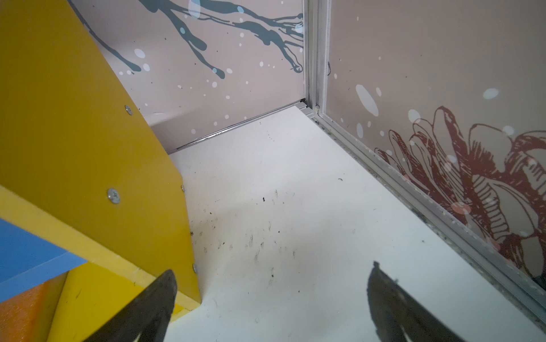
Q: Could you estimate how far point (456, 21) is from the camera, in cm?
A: Its depth is about 19.2 centimetres.
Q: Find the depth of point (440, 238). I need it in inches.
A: About 8.4 inches from the camera.
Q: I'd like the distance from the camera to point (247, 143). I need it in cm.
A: 37.3 centimetres or so.
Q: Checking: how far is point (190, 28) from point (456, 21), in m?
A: It comes to 0.359 metres.
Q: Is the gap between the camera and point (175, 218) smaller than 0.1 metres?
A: No
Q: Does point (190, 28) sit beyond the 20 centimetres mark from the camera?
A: Yes
